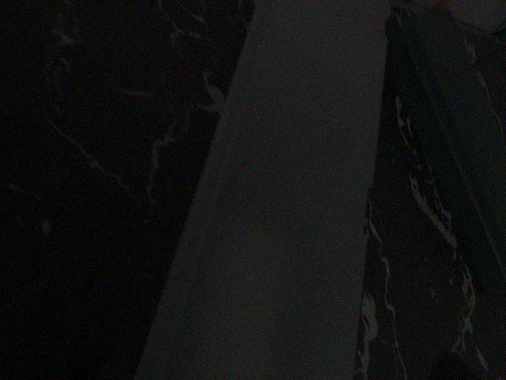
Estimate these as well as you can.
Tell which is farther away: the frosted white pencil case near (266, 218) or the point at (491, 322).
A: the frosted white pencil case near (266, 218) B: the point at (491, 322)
B
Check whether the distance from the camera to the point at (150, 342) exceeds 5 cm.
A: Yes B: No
A
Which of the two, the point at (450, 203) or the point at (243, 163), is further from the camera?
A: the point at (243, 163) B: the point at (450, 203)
B
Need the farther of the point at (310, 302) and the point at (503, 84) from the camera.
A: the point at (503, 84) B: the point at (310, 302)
A
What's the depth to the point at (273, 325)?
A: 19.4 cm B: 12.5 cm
B
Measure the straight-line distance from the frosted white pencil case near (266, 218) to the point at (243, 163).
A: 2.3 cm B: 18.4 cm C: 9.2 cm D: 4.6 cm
A
